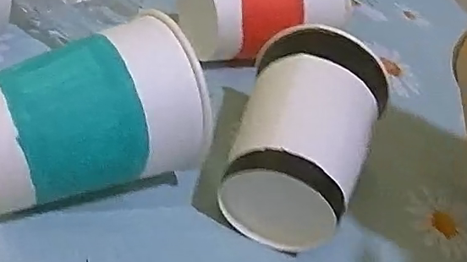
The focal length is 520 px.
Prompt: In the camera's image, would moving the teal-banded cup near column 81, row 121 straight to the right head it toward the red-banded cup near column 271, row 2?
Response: yes

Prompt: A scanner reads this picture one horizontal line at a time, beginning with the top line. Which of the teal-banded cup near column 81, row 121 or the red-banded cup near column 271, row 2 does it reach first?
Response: the red-banded cup

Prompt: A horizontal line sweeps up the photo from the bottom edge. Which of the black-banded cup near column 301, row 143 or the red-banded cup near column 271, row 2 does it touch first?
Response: the black-banded cup

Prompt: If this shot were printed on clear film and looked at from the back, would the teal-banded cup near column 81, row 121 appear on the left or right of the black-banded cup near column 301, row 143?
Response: right

